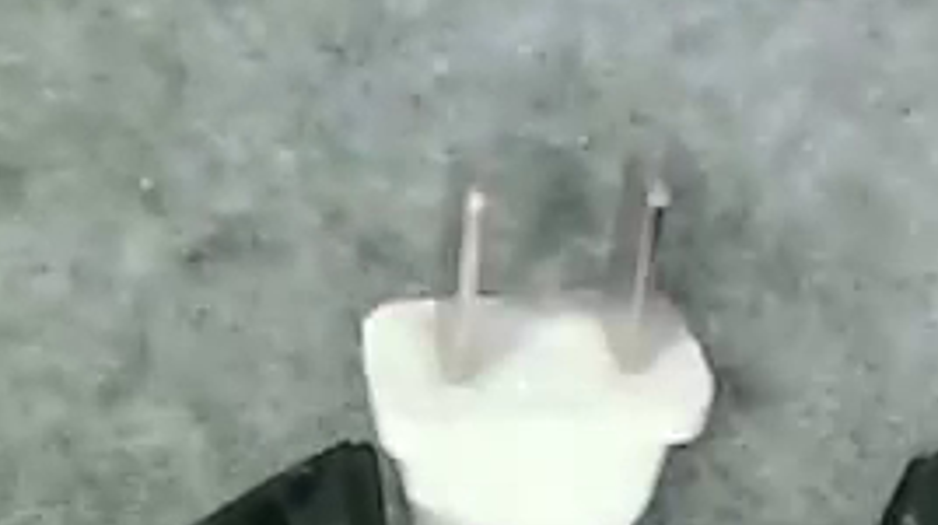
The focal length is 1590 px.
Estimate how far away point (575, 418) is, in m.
0.13
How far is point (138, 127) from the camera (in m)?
0.13
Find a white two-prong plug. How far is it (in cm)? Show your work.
Pixel: (526, 414)
Edges: (404, 488), (704, 415)
Size in the image = sqrt((704 - 404)**2 + (488 - 415)**2) = 309 px
Physical size ~ 2.5 cm
Depth = focal length * physical size / size in the image = 1590 * 2.5 / 309 = 12.9 cm
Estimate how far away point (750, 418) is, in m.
0.14
